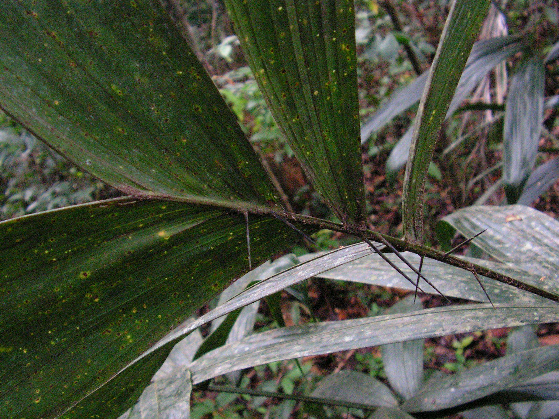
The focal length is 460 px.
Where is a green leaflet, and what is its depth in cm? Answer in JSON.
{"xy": [465, 86], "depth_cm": 61.4}
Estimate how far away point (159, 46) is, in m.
0.261
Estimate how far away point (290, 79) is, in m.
0.270
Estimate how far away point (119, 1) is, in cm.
25.5
